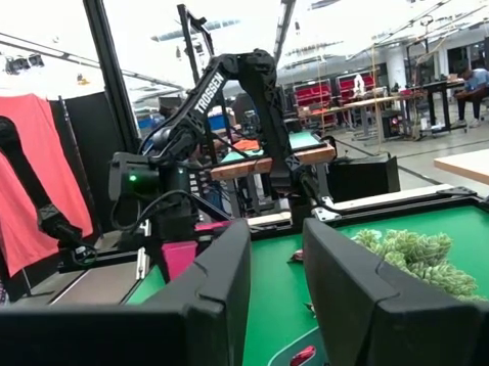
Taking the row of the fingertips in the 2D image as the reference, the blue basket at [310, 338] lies below it.
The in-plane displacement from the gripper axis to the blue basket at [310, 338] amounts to 5.8cm right and 21.2cm down.
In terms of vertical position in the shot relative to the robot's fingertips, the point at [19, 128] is further up.
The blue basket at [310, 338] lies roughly 27.4cm from the fingertips.
